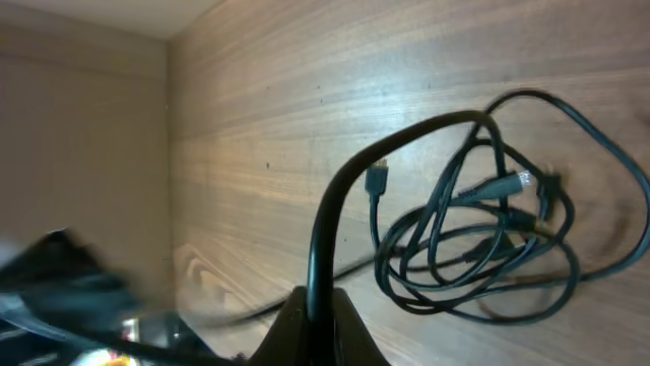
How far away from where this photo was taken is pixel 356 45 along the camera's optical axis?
0.414 m

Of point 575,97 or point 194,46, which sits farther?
point 194,46

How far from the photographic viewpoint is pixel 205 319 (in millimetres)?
817

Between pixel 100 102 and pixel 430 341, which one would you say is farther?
pixel 100 102

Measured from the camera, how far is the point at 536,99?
27.4cm

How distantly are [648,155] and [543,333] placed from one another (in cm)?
16.2

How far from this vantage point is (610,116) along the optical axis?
0.789 feet

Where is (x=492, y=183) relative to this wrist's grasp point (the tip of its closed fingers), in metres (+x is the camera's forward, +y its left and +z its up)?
(0.194, -0.150, 0.034)

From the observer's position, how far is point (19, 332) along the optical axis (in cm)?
16.7

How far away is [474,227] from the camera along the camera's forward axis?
318 mm

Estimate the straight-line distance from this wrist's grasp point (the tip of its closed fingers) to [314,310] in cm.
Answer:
1.8

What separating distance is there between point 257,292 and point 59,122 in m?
0.631

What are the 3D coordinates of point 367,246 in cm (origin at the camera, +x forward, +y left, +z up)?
(42.0, -5.8, -8.2)

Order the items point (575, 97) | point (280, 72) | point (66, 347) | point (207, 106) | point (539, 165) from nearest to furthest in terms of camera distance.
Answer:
point (66, 347), point (575, 97), point (539, 165), point (280, 72), point (207, 106)

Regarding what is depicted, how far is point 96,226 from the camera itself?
2.758 feet

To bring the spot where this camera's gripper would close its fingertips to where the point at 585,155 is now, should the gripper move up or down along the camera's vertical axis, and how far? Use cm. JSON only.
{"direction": "up", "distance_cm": 5.6}

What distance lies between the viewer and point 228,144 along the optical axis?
680 millimetres

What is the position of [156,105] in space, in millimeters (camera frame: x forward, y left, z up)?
(916, 461, 216)

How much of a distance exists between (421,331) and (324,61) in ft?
1.197

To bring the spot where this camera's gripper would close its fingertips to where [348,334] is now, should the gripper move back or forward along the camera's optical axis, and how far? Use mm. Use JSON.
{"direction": "back", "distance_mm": 30}

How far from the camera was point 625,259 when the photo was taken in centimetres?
23.9

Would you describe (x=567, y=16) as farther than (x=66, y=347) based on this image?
Yes

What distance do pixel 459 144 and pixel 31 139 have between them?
35.60 inches

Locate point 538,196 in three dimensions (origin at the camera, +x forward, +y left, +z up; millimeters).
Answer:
(276, -184, -12)

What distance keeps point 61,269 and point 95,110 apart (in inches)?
31.86

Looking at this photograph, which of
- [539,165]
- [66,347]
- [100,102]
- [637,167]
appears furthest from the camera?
[100,102]

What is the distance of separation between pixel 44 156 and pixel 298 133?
26.01 inches
